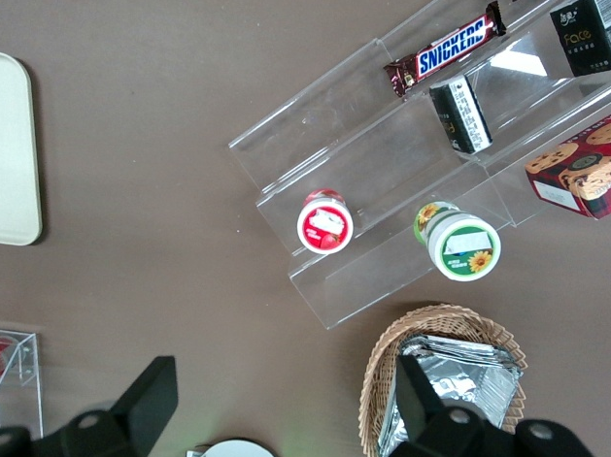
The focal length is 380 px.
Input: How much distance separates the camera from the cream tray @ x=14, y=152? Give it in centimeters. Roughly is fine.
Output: 53 centimeters
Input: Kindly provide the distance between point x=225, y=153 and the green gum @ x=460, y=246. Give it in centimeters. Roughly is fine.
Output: 35 centimeters
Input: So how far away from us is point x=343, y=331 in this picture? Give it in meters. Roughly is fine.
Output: 0.59 meters
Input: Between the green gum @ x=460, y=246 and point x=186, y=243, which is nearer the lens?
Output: the green gum @ x=460, y=246
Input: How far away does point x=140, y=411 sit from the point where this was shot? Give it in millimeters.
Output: 109 millimeters
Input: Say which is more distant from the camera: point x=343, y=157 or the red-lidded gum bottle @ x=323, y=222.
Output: point x=343, y=157
